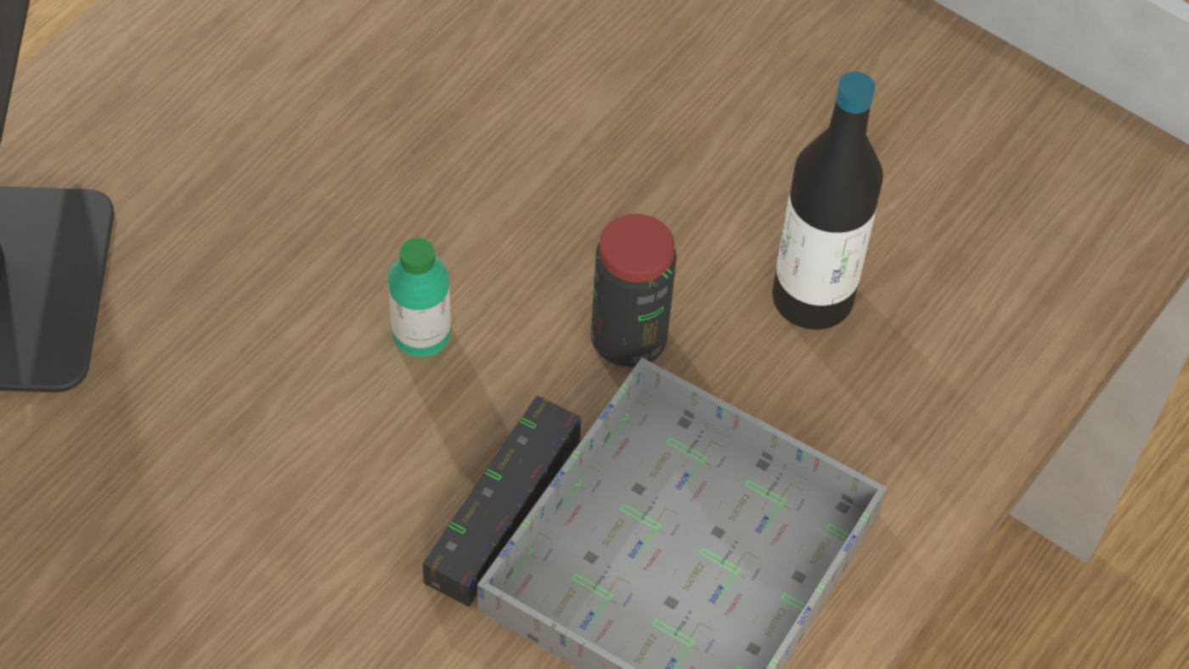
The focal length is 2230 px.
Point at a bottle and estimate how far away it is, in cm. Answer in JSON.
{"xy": [830, 214], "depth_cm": 188.5}
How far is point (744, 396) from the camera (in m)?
1.989
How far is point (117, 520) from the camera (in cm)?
189.8
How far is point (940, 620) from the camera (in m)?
2.742
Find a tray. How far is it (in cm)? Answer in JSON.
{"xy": [680, 537], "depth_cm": 190.5}
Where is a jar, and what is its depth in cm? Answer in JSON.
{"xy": [633, 289], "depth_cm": 189.3}
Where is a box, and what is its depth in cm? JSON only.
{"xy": [502, 499], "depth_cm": 188.0}
